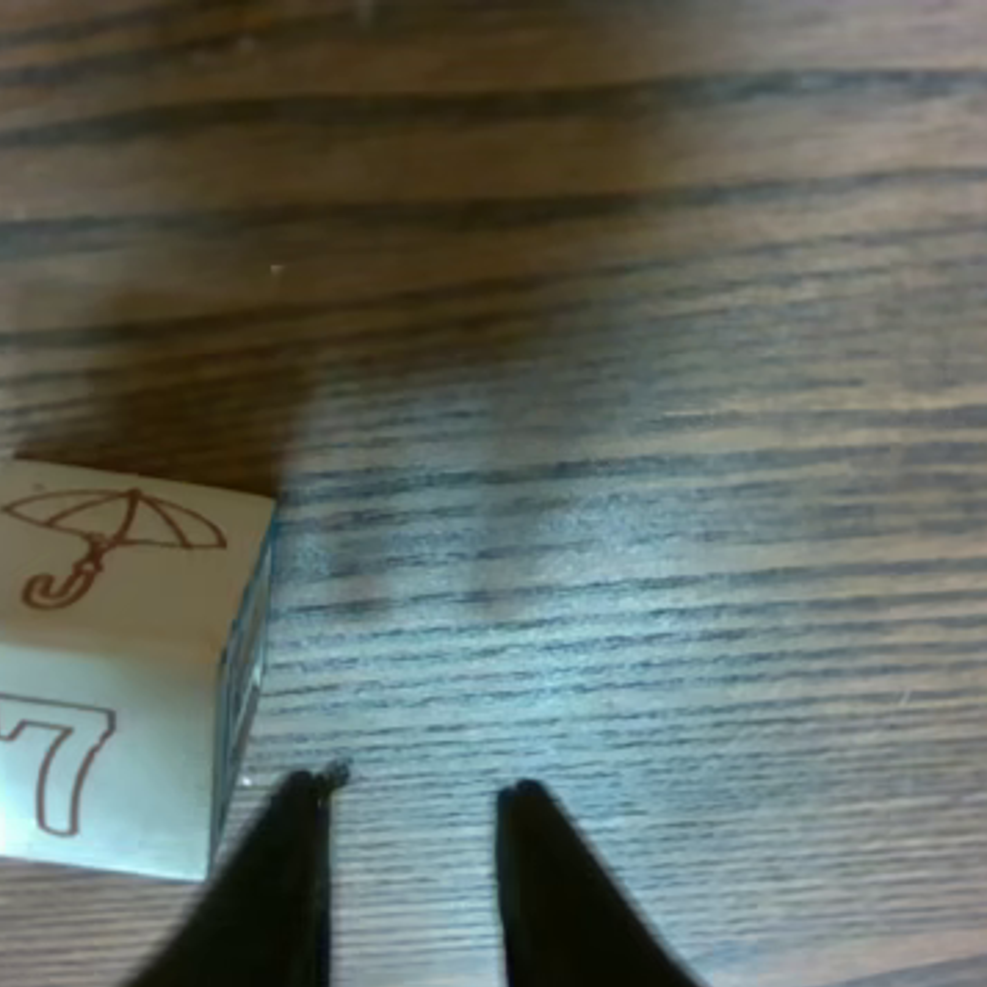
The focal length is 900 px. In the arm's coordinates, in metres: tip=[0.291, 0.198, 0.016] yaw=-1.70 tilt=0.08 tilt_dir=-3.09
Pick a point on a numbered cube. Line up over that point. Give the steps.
Numbered cube: pixel (70, 623)
Where the gripper would land: (437, 674)
Gap right in the image ≈ -0.032 m
Gap up in the image ≈ 0.028 m
Image right, in the arm's axes = (cos(yaw), sin(yaw)) = (cos(-1.70), sin(-1.70)) = (-0.129, -0.992)
Image up, in the arm's axes = (-sin(yaw), cos(yaw)) = (0.992, -0.129)
Move = gap right × image right + gap up × image up = -0.032 × (-0.129, -0.992) + 0.028 × (0.992, -0.129) = (0.032, 0.028) m
Target = tip + move = (0.291, 0.198) + (0.032, 0.028) = (0.323, 0.226) m
Distance to move = √(0.032² + 0.028²) = 0.043 m
Lined up already (within 0.02 m)? 0.043 ≥ 0.02, so no
